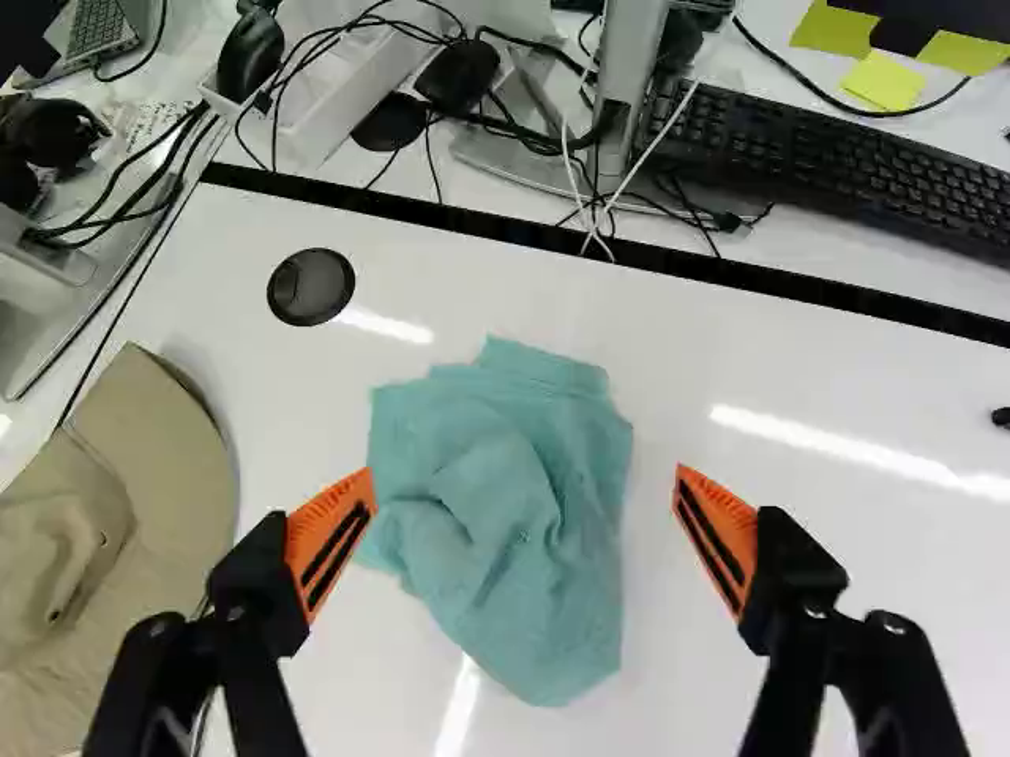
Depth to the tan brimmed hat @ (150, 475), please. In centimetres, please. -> 30.4 cm
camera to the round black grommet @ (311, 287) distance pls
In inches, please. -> 14.8 in
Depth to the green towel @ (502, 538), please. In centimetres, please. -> 26.1 cm
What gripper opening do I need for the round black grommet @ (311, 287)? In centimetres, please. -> 8.9 cm
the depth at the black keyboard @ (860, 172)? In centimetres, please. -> 35.9 cm
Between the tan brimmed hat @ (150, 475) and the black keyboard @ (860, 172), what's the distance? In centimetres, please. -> 70.2 cm
